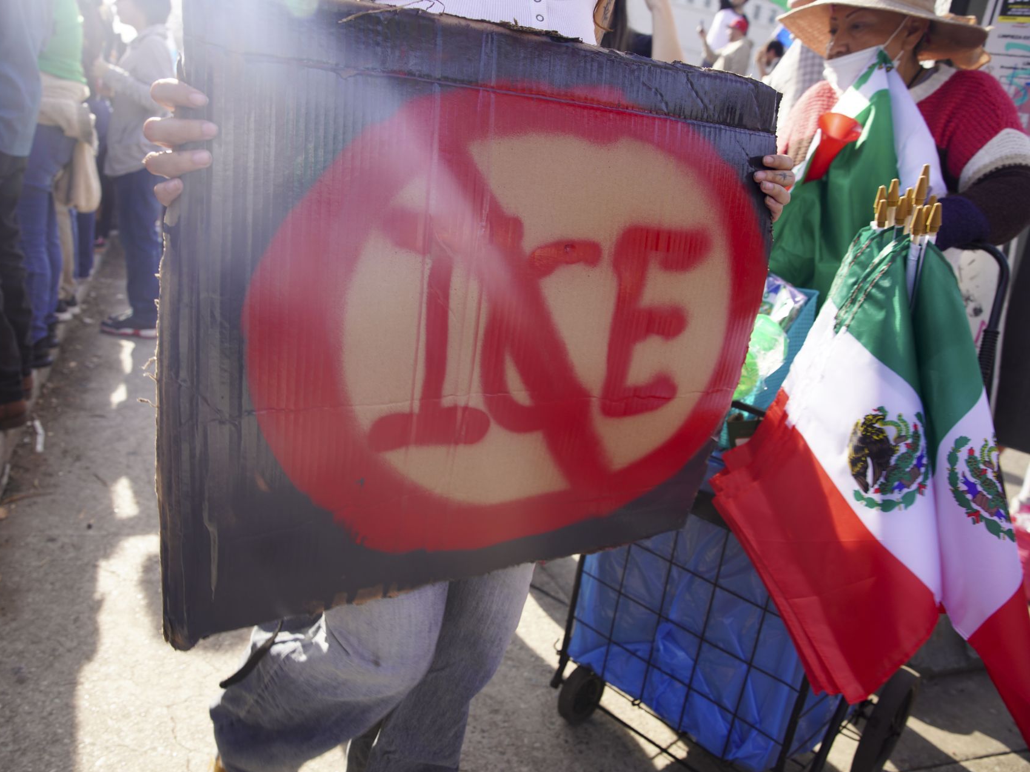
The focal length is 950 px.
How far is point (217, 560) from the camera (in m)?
1.497
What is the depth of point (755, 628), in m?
2.187
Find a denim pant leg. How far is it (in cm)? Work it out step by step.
Position in the image: (42, 223)
Edge pixels: (37, 340), (46, 126)
Size in pixels = √((46 - 37)² + (340 - 126)²) = 214 px
Real size ≈ 84.7 cm
Distance from the camera = focal length · real size / size in pixels = 950 · 84.7 / 214 = 376.0 cm
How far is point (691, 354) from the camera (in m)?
1.791
